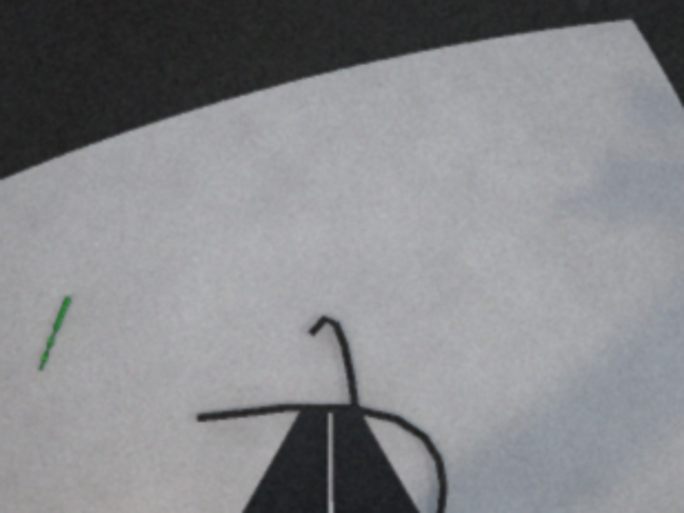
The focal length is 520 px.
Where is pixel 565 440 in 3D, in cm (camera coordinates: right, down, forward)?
(17.3, 14.2, 35.5)

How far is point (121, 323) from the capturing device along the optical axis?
1.284 feet

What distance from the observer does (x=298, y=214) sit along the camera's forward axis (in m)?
0.410

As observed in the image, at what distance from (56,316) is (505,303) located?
14.66 inches

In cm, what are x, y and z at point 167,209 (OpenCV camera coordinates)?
(-14.7, -3.9, 41.6)

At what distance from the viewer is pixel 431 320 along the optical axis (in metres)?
0.384

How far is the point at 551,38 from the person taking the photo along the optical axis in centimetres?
45.1

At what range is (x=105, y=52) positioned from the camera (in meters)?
1.445

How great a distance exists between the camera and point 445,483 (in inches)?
13.62

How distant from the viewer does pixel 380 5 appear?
144.4cm

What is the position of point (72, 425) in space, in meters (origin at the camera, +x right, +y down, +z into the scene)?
(-0.222, 0.140, 0.370)

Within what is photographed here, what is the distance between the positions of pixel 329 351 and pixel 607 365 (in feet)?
0.730

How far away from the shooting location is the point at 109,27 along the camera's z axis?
4.834 ft

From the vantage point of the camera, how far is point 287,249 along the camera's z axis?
403 mm
